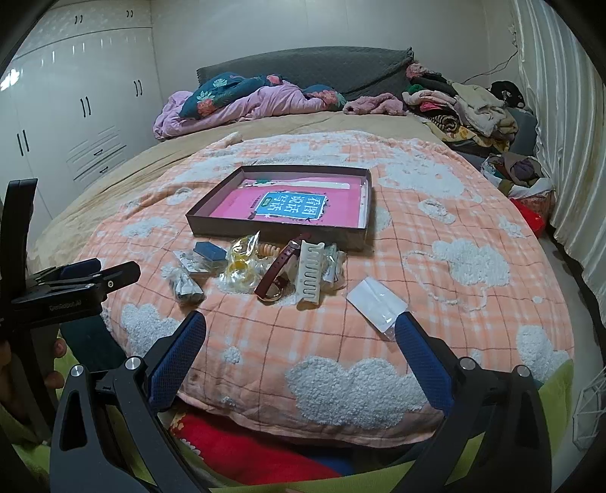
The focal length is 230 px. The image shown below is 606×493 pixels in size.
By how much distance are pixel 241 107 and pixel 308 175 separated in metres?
1.326

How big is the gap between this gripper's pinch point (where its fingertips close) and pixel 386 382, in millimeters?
151

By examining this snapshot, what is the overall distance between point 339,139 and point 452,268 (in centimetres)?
67.3

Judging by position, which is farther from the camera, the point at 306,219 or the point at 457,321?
the point at 306,219

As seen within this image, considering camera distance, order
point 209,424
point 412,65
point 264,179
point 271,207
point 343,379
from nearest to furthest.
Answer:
point 343,379 < point 209,424 < point 271,207 < point 264,179 < point 412,65

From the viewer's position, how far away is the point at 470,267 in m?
0.283

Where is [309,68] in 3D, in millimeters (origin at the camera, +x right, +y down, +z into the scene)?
(78, -1666, 1669)

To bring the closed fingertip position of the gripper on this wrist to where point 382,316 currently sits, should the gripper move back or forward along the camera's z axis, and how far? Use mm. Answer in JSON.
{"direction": "forward", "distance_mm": 101}

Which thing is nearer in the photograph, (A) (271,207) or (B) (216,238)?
(B) (216,238)

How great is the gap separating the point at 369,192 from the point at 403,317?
332 millimetres

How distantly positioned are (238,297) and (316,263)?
110 millimetres

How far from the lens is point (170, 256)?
1.168ft

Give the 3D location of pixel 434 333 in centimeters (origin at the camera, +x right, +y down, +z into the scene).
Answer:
(15.0, 9.4, 21.7)

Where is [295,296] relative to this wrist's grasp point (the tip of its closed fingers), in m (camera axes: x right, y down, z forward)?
(-0.009, 0.023, 0.163)

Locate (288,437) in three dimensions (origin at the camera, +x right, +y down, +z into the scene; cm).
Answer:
(-1.6, 23.7, 22.2)

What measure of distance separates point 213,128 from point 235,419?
5.605 feet

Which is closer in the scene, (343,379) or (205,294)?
(343,379)

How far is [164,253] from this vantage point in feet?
1.187

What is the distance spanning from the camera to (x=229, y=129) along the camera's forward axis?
51.51 inches

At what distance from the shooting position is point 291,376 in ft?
0.719

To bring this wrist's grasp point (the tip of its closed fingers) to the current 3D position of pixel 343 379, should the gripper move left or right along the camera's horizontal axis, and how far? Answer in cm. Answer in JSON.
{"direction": "right", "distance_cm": 4.2}

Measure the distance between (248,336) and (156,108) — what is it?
3209mm

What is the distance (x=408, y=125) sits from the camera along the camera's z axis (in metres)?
1.041

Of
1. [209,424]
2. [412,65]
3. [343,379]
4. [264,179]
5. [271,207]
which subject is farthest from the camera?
[412,65]

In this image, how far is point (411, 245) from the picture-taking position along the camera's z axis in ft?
1.056

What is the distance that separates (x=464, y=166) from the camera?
0.557 meters

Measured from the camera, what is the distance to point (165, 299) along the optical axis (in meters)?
0.295
